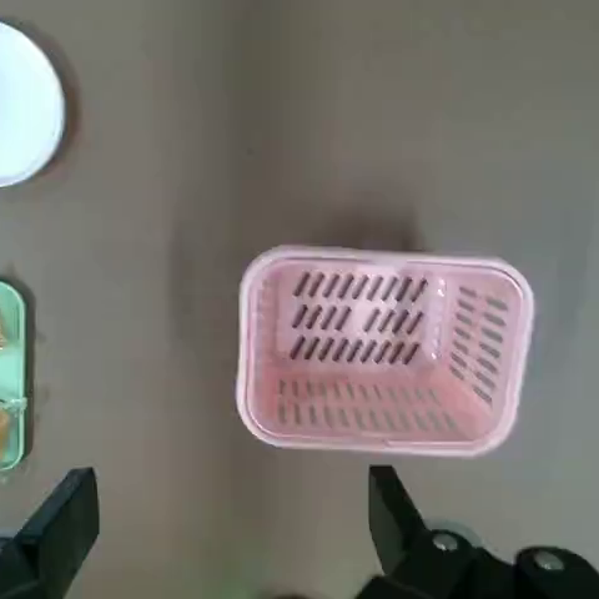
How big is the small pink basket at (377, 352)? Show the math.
Real size ~ 27.5 cm
Opposite edges: (240, 344), (524, 360)
Size in the image = sqrt((524 - 240)**2 + (360 - 344)**2) = 284 px
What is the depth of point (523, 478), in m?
0.647
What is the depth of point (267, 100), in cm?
56.2
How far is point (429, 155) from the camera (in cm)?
56.7
